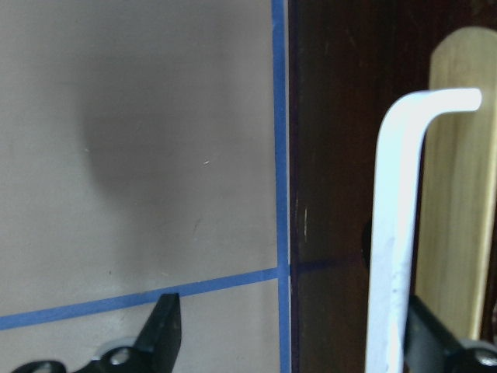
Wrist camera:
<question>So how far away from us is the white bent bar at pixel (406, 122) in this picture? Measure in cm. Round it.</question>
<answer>12</answer>
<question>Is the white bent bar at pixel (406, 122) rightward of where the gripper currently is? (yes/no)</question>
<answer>Yes</answer>
